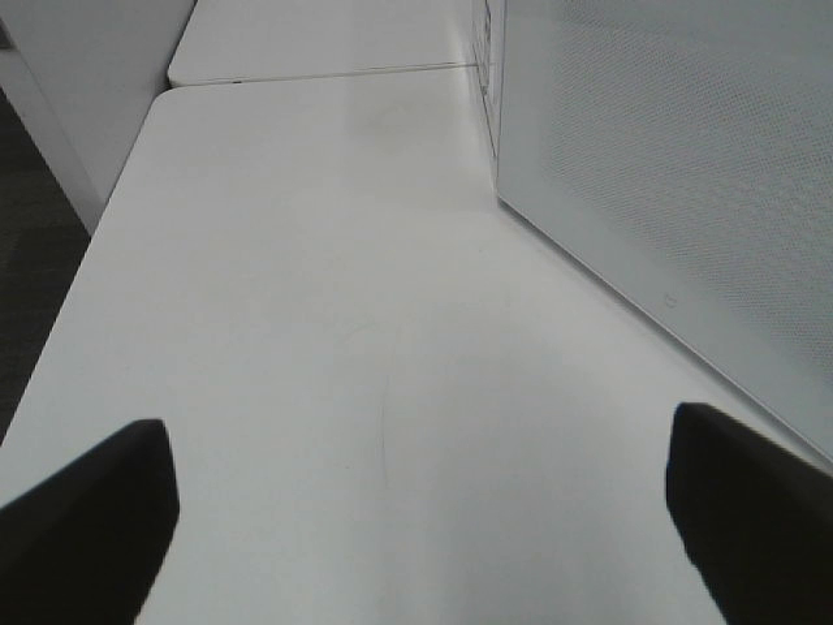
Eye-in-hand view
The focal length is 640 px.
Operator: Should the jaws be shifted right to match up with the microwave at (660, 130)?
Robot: yes
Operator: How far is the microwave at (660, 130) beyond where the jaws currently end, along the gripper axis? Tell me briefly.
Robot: The axial distance from the jaws to the microwave at (660, 130) is 252 mm.
